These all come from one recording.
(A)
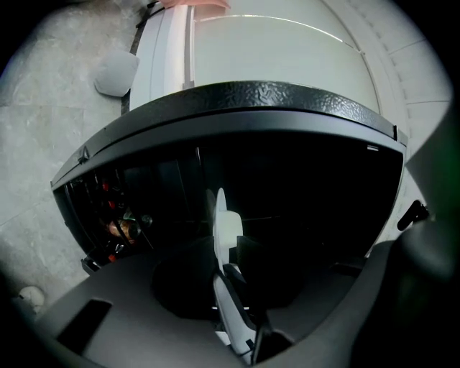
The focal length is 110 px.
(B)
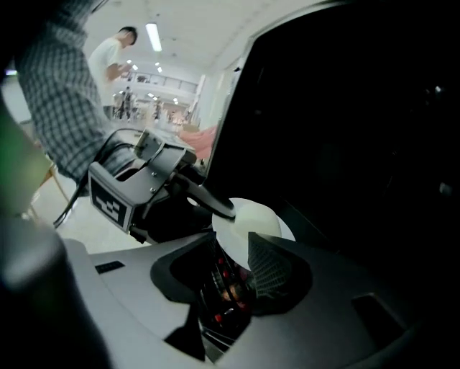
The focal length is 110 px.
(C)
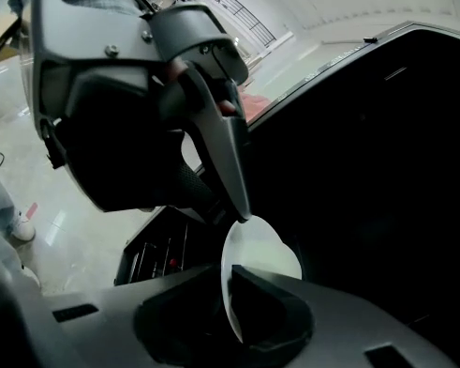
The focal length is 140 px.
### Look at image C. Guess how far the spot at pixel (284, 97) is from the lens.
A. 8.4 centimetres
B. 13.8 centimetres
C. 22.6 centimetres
B

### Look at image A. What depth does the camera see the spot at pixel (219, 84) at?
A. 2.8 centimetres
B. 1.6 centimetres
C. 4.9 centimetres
C

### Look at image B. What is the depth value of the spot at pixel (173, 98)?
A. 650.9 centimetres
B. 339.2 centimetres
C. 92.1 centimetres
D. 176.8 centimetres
B

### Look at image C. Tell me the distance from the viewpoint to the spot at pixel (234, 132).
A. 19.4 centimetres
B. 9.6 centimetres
B

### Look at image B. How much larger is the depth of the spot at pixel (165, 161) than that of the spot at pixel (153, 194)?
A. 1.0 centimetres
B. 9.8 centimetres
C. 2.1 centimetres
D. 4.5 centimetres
C

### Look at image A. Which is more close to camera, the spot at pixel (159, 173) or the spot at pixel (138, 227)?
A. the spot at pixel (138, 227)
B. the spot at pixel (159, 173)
A

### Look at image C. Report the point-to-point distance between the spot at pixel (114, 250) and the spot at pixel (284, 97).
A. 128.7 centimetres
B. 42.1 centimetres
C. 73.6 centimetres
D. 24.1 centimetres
C

